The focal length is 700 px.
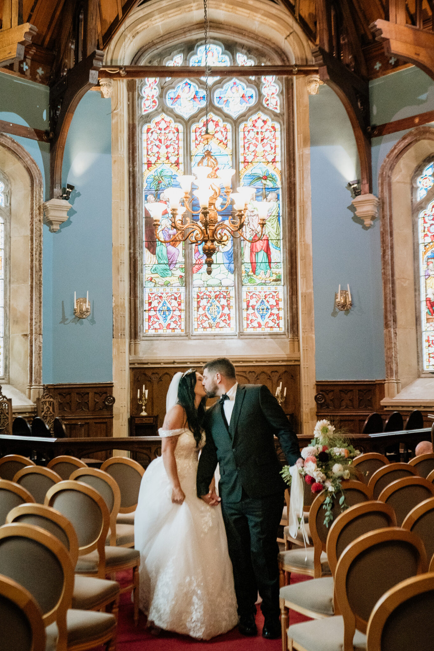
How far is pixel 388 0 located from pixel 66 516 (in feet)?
24.9

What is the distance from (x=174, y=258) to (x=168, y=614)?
830 centimetres

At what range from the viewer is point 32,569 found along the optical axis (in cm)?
258

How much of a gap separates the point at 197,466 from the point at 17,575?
1.74 meters

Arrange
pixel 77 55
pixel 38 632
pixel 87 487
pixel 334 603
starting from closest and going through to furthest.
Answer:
pixel 38 632, pixel 334 603, pixel 87 487, pixel 77 55

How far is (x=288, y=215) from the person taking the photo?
38.1ft

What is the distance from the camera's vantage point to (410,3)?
9.99 meters

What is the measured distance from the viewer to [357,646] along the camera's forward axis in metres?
2.54

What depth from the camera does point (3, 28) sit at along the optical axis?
8681mm

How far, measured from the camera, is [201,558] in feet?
12.9

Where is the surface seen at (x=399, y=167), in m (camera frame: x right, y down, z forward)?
(2.81, -2.43, 10.66)

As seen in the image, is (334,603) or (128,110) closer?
(334,603)

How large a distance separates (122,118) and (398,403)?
620cm

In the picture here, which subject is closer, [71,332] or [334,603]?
[334,603]

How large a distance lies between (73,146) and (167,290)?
273 centimetres

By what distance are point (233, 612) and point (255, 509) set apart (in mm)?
601

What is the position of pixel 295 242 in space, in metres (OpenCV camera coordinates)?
(1.30, -1.37, 11.54)

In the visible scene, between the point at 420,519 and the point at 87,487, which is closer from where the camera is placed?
the point at 420,519

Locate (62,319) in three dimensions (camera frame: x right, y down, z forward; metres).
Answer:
(-2.36, -0.10, 10.76)

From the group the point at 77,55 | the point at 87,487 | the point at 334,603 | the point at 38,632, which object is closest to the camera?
the point at 38,632

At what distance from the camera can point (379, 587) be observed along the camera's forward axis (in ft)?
8.04

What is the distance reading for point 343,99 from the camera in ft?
34.0

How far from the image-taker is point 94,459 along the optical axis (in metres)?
10.3
